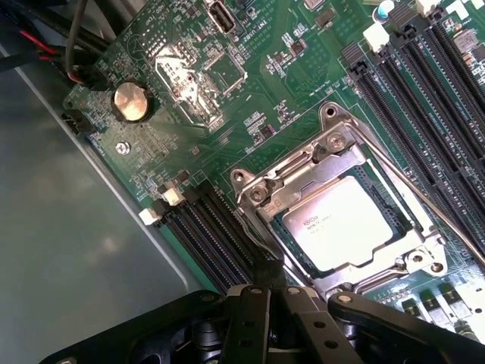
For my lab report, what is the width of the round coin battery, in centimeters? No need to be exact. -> Approximately 2 cm.
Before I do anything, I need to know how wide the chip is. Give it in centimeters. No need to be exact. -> Approximately 4 cm.
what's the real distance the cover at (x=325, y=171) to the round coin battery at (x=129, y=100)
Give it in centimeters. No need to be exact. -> Approximately 11 cm.
